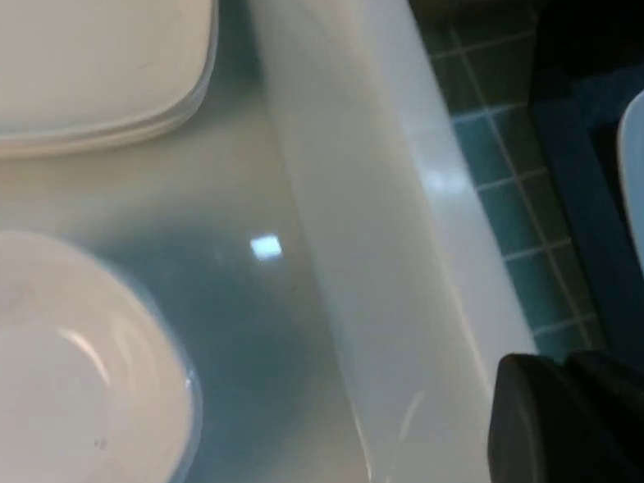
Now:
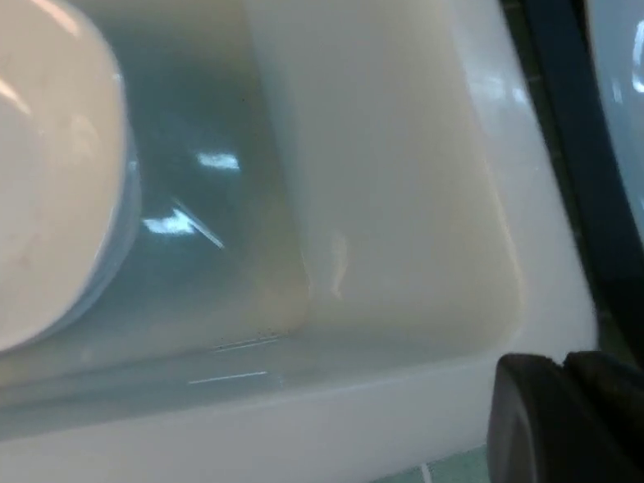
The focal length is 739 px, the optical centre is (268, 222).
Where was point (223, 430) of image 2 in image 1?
out of view
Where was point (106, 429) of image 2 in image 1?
out of view
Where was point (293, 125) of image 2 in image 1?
[338, 312]
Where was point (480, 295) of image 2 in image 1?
out of view
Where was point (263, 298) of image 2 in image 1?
[323, 479]
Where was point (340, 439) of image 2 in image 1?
out of view
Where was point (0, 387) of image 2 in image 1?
out of view
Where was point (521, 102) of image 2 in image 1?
hidden
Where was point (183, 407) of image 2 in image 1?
out of view
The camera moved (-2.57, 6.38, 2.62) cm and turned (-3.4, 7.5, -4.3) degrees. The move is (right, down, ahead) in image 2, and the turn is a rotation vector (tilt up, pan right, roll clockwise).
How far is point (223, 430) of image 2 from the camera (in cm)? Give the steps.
In image 1: out of view, so can't triangulate
Depth by eye ≈ 16.8 cm
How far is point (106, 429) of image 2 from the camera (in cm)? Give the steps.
In image 1: out of view, so can't triangulate
Depth by eye ≈ 16.3 cm
